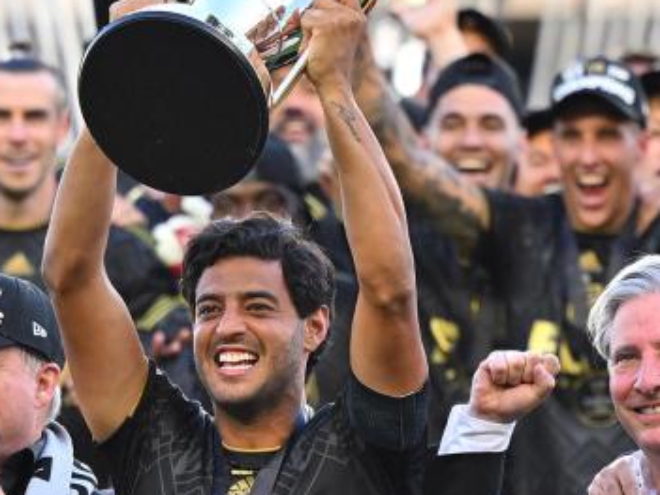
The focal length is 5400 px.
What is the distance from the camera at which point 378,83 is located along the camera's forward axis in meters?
13.2

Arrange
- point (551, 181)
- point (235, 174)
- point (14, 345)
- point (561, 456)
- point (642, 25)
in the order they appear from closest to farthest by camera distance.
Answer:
point (235, 174), point (14, 345), point (561, 456), point (551, 181), point (642, 25)

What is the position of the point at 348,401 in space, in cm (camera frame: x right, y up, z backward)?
(3, -27, -942)

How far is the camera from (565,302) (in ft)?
43.7

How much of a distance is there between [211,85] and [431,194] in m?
4.85

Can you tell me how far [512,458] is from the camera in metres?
13.2

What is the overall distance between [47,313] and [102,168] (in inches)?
50.6

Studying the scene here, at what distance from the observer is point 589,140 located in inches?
539

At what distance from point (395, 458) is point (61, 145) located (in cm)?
663

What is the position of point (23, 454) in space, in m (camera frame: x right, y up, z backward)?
(-0.59, -0.40, -10.44)

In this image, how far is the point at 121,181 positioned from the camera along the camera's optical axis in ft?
52.5

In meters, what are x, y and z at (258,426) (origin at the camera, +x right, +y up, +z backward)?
(-0.13, -0.32, -9.53)

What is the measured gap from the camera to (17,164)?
551 inches

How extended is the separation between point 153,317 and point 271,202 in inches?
19.7

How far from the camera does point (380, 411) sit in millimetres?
9269

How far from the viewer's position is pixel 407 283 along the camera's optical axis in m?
9.15

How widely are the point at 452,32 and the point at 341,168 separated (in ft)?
27.0

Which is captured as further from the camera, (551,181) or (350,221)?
(551,181)

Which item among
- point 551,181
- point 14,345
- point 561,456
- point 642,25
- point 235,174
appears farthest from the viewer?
point 642,25

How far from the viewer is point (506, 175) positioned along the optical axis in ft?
50.1

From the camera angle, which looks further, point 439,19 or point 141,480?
point 439,19

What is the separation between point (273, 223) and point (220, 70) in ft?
4.86

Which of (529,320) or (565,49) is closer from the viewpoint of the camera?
(529,320)
